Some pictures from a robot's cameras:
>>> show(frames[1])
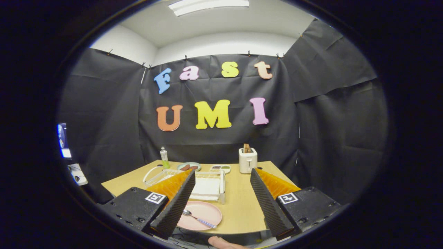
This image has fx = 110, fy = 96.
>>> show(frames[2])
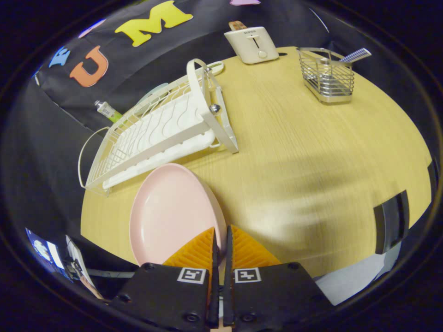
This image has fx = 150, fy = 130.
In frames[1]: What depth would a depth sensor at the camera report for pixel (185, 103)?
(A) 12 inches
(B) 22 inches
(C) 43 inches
C
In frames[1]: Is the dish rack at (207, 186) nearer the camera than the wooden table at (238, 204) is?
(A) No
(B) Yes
A
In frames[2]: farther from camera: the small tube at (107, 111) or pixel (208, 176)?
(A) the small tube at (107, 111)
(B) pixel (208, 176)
A
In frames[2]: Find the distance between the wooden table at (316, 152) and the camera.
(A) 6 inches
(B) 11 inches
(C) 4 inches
A
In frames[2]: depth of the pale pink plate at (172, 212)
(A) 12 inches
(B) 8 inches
B
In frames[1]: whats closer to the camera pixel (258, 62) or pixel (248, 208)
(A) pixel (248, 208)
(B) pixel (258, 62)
A
